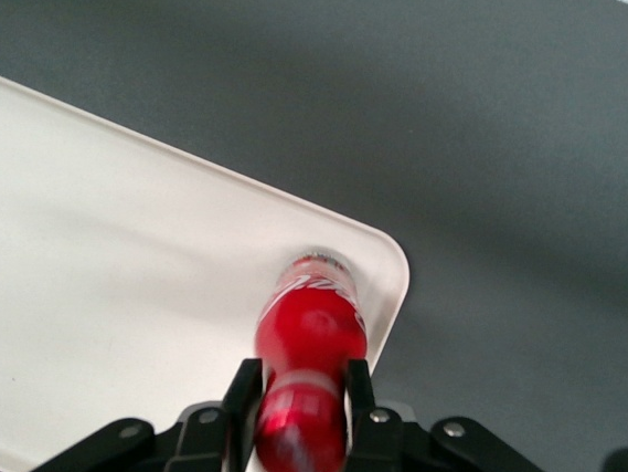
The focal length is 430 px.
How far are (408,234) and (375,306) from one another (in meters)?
0.058

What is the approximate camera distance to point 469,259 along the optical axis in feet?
1.008

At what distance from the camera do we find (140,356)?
316 mm

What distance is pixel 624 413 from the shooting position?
30.9 cm

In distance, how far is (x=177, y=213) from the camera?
0.311 m

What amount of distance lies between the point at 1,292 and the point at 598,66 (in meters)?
0.466

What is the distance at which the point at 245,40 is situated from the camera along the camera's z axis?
0.305 meters

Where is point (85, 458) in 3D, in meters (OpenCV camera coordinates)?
(-0.050, 0.049, 0.093)

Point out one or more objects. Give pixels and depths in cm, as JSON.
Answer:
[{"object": "cream-white tray", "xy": [100, 270], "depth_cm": 31.4}, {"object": "bottle", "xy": [307, 336], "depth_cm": 14.7}]

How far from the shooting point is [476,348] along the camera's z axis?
1.017 ft

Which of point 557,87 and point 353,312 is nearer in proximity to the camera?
point 353,312

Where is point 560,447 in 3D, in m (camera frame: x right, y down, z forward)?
(0.185, 0.159, 0.312)

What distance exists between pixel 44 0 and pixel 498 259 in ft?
1.234

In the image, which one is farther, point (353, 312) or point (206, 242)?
point (206, 242)

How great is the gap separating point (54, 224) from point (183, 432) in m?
0.270

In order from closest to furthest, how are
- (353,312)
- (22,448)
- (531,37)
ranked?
(353,312) < (531,37) < (22,448)

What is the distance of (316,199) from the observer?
30.8 centimetres

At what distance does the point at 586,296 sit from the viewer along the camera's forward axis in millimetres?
306
